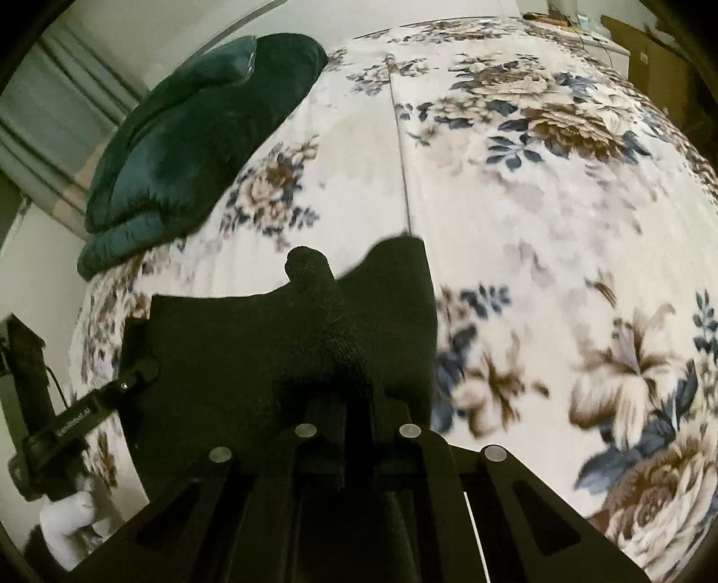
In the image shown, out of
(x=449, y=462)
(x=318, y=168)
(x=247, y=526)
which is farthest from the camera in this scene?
(x=318, y=168)

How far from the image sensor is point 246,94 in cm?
45.0

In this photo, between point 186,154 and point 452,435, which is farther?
point 186,154

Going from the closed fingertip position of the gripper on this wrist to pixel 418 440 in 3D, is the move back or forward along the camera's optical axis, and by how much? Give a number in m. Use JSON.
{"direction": "back", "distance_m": 0.057}

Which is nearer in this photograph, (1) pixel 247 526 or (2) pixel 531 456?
(1) pixel 247 526

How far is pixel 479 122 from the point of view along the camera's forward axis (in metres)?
0.29

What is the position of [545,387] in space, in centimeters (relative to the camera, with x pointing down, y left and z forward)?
(6.0, -13.7, 16.1)

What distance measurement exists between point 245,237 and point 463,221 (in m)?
0.28

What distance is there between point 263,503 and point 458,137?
1.263ft

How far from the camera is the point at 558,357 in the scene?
0.16m

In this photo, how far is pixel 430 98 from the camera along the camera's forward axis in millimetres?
349

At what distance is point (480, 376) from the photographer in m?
0.18

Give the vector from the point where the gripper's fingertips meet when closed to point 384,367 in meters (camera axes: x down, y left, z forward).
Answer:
(-0.001, -0.015, 0.025)

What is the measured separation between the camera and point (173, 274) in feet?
1.31

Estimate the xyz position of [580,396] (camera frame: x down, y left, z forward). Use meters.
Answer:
(0.068, -0.165, 0.145)

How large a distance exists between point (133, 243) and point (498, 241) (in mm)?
693

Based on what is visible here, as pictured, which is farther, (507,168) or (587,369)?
(507,168)

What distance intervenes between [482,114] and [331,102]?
0.32 m

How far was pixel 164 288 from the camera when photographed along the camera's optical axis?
0.40m

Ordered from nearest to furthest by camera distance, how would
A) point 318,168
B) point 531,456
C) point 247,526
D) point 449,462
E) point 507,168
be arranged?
point 247,526
point 449,462
point 531,456
point 507,168
point 318,168

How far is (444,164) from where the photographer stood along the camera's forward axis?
0.920 ft

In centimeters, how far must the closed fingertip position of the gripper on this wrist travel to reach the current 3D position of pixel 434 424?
9.4

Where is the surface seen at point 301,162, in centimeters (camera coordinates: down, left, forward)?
(-22.2, 8.5, 38.6)

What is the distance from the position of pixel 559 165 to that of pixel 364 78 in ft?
1.60

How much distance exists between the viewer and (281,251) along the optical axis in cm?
31.8

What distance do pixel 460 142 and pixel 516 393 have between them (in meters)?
0.29

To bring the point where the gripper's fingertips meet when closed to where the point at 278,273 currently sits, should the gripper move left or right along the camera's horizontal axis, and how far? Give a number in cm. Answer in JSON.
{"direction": "left", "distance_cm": 9.0}
